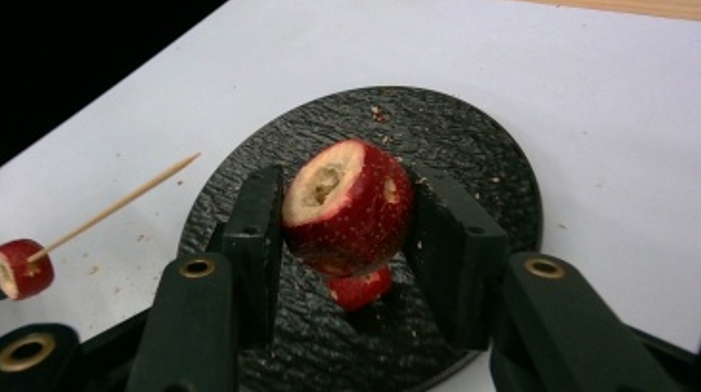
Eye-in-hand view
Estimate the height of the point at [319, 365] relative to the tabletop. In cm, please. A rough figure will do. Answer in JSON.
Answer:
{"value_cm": 2}
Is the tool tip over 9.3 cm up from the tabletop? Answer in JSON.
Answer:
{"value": true}
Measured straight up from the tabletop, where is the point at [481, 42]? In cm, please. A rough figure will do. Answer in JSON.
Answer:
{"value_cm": 0}
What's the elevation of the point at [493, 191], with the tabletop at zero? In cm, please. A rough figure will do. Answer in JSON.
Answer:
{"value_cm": 2}
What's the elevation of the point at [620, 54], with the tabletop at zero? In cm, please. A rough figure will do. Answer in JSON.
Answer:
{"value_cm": 0}
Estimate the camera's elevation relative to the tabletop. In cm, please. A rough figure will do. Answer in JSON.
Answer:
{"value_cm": 21}
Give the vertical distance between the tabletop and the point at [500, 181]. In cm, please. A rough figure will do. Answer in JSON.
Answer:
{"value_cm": 2}
